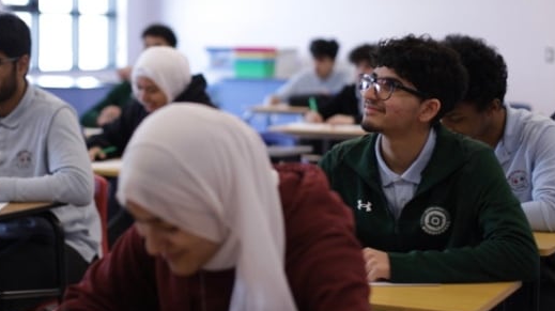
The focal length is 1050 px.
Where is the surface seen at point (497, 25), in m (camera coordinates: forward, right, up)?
(10.15, 2.12, 1.26)

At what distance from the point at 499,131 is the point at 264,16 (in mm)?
8278

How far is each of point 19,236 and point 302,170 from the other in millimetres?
2071

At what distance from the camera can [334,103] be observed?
26.2ft

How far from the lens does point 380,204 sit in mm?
2612

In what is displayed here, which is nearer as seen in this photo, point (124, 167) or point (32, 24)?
point (124, 167)

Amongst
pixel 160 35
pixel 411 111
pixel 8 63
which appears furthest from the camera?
pixel 160 35

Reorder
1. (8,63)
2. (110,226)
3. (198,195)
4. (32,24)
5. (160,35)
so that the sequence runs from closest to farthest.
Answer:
1. (198,195)
2. (8,63)
3. (110,226)
4. (160,35)
5. (32,24)

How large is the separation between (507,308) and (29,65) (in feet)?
6.38

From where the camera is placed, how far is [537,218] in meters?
3.05

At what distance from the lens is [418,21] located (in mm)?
10506

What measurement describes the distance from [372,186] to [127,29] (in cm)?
936

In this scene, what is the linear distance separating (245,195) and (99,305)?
507mm

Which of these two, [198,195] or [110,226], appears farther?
[110,226]

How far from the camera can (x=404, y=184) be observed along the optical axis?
2.60 m

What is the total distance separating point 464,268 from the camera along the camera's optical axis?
7.87 feet

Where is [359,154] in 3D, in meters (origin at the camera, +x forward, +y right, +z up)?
(2.67, 0.21, 0.00)

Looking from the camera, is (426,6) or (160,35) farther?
(426,6)

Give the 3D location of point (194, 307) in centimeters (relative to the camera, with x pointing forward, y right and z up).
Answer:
(176, -14, -25)

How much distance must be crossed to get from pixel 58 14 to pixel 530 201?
24.8ft

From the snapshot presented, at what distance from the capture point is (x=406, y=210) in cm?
257

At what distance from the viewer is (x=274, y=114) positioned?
10.5 m

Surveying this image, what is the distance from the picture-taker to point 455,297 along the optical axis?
7.47ft
